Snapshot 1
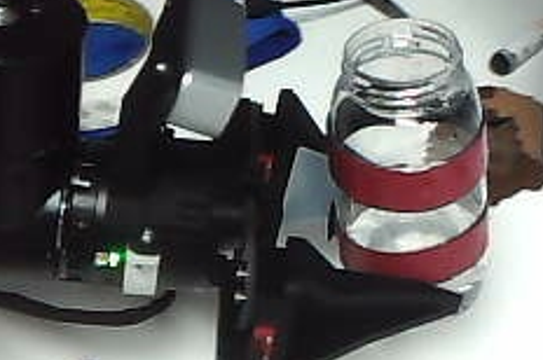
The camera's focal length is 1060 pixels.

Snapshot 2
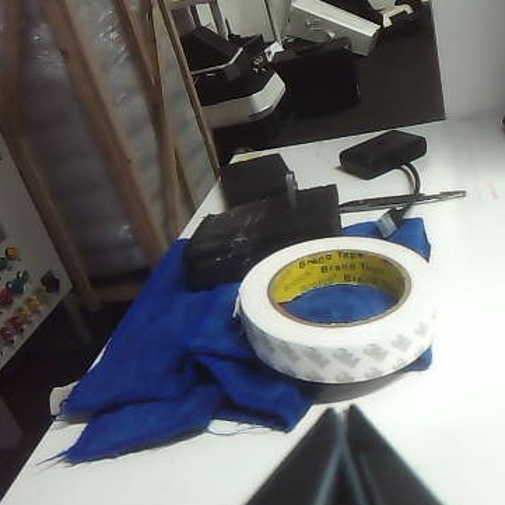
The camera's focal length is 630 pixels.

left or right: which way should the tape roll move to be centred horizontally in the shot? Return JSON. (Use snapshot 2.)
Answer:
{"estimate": "left"}
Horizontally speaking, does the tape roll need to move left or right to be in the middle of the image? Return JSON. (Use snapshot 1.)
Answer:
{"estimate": "right"}
